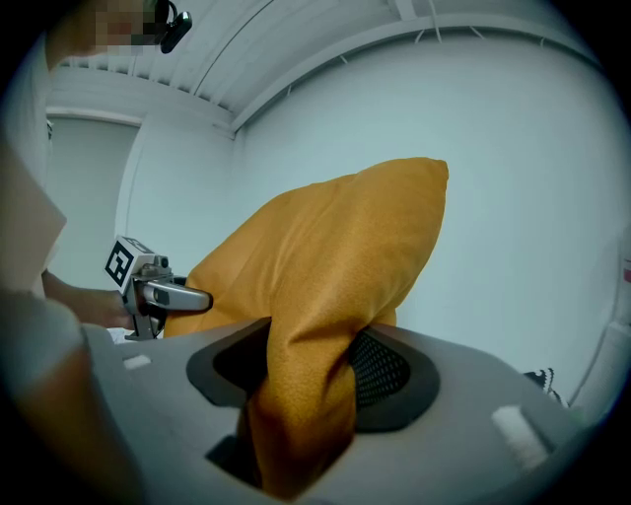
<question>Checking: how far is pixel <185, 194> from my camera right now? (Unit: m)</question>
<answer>1.131</answer>
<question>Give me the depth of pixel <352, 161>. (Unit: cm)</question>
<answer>81.1</answer>
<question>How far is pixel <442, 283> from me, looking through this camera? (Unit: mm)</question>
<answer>571</answer>
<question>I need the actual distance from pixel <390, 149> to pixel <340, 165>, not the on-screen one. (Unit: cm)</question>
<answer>31.2</answer>
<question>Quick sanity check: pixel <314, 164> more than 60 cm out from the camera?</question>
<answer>Yes</answer>
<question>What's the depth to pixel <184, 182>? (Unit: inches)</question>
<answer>44.0</answer>
